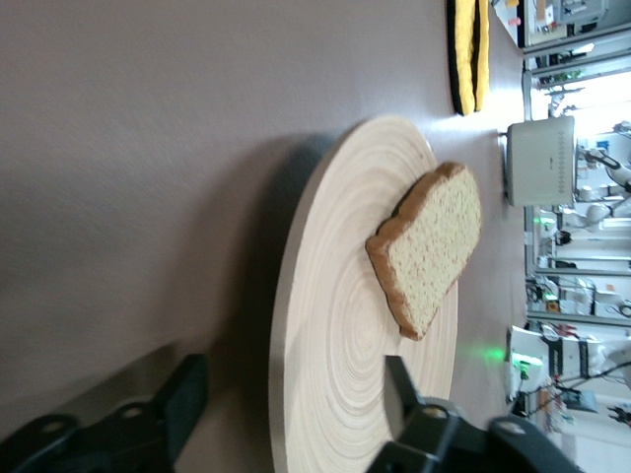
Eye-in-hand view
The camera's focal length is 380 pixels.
Which is further into the scene, the point at (95, 265) or the point at (12, 160)?
the point at (95, 265)
Which is further into the scene, the point at (319, 312) or the toast at (431, 247)?
the toast at (431, 247)
Which is further into the scene, the point at (433, 54) or the point at (368, 104)?
the point at (433, 54)
Which is further into the scene, the point at (102, 299) or the point at (181, 165)?
the point at (181, 165)
